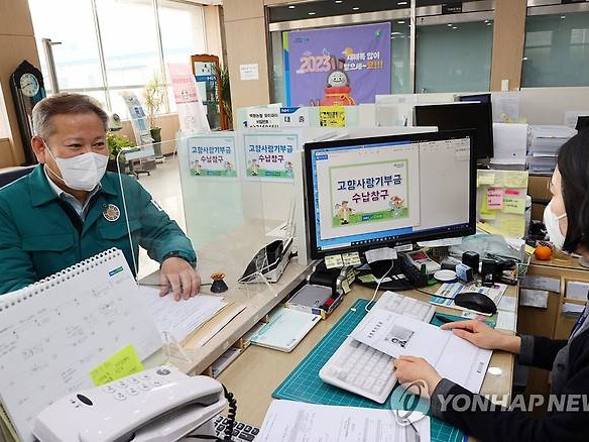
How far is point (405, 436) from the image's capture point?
927mm

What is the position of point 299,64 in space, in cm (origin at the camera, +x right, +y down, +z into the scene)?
(6, -212, 617)

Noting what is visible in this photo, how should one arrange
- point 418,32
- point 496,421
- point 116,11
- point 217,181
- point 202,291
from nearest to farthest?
point 496,421
point 202,291
point 217,181
point 418,32
point 116,11

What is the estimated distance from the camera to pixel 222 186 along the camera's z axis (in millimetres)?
2200

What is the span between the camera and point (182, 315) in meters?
1.34

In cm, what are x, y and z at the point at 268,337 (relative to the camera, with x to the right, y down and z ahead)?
(-7, 33, 131)

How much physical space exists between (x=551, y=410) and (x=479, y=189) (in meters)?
1.29

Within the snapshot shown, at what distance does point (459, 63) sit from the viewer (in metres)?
5.36

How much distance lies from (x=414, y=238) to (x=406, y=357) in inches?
25.0

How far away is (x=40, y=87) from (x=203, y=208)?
490 centimetres

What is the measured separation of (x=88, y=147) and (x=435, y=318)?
138 cm

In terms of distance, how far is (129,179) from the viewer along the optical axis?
1.67m

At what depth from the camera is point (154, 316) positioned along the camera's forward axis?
4.39ft

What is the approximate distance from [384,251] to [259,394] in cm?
79

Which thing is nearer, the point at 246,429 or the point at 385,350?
the point at 246,429

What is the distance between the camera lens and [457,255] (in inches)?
71.5

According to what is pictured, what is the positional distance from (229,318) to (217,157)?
3.35 ft

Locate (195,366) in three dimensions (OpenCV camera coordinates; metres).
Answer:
(-0.24, 0.36, 1.12)

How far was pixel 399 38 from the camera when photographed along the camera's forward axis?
5608 mm

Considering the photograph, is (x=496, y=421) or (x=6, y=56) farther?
(x=6, y=56)

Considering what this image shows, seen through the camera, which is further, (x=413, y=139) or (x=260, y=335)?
(x=413, y=139)

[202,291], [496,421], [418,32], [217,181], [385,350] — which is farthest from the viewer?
[418,32]

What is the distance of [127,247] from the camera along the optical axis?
72.8 inches
